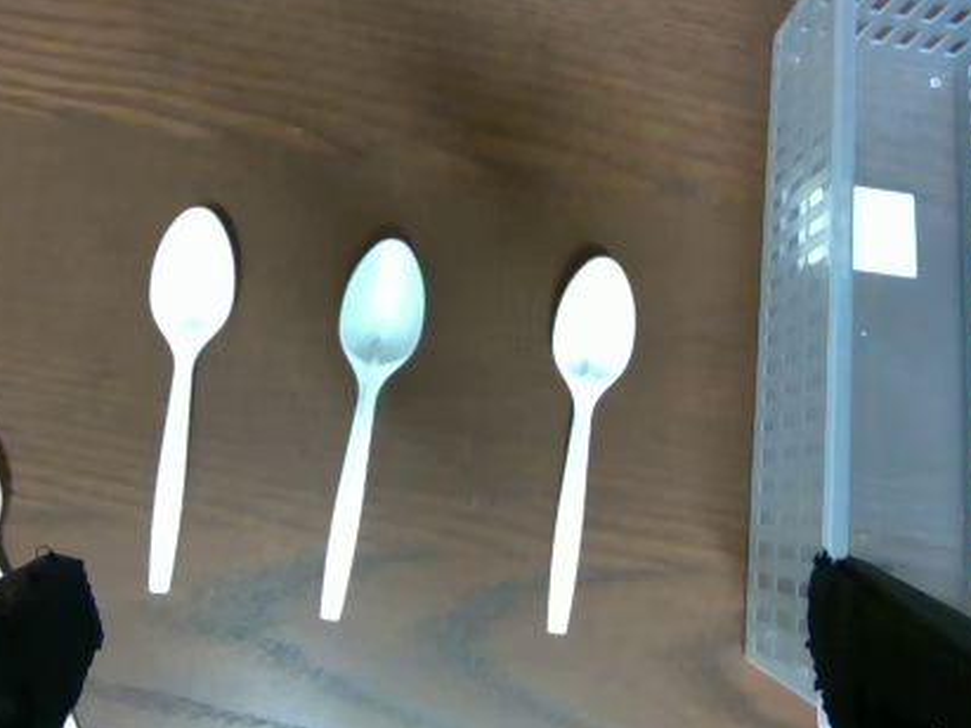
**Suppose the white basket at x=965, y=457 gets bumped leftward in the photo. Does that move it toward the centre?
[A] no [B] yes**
B

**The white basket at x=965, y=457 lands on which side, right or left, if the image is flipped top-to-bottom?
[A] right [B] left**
A

